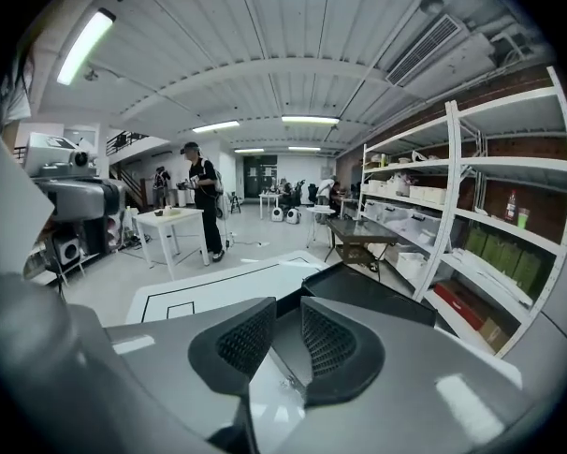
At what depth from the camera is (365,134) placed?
135.76 inches

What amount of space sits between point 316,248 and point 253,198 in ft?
12.893

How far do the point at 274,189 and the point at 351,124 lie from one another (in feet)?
10.350

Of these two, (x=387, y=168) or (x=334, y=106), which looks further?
(x=334, y=106)

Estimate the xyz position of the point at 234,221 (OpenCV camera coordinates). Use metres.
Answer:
(-1.420, -0.160, 3.967)

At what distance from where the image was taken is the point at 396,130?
85.42 inches

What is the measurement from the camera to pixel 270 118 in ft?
10.679

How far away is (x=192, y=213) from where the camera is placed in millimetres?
1453

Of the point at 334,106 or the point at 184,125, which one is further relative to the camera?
the point at 184,125

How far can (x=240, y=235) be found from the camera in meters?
2.955

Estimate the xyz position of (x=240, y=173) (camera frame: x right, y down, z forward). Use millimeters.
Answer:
(-1683, -2101, 5258)

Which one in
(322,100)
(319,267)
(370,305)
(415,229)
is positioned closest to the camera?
(370,305)

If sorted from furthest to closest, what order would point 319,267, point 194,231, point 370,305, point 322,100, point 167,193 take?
point 167,193
point 194,231
point 322,100
point 319,267
point 370,305

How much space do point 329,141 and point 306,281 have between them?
5900mm

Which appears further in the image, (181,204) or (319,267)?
(181,204)

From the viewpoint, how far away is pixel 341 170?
5419 mm

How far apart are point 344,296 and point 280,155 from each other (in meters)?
5.541

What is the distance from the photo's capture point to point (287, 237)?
2.940 metres

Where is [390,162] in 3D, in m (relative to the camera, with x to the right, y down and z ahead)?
(2.342, -1.412, 2.487)

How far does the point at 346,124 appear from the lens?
333.0 centimetres

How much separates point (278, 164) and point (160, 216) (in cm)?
456.1

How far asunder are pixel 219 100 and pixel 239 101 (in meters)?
0.441

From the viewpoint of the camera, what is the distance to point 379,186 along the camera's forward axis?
6.951 ft
